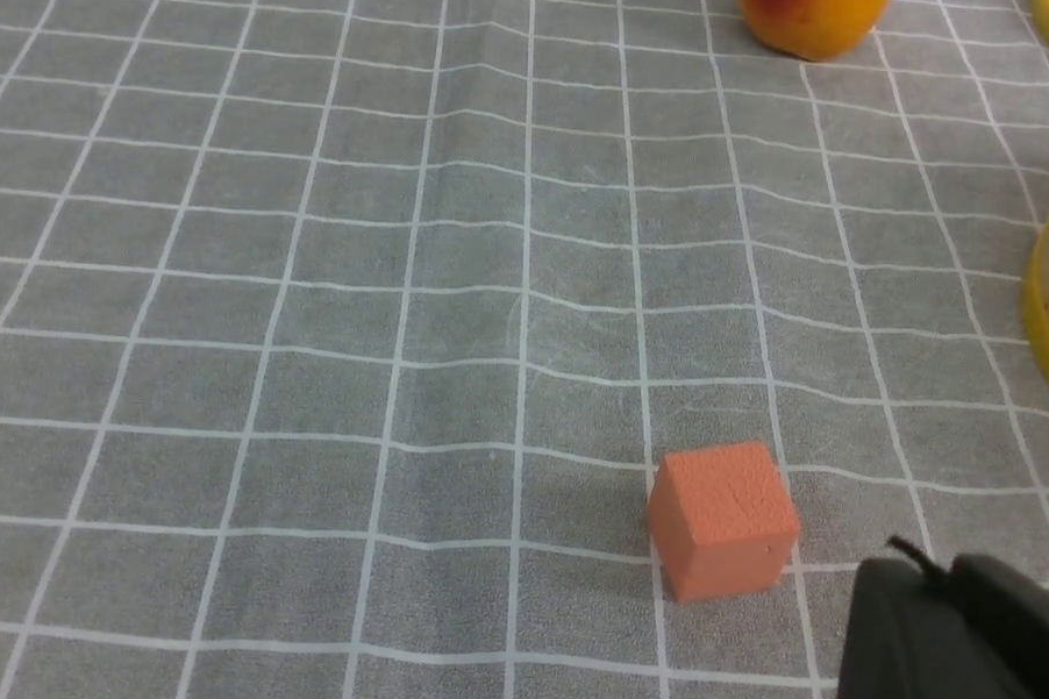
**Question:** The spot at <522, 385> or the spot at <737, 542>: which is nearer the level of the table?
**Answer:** The spot at <522, 385> is lower.

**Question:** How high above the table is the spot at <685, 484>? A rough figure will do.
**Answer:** It's 3 cm up.

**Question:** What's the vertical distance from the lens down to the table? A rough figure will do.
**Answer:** The camera is at 30 cm.

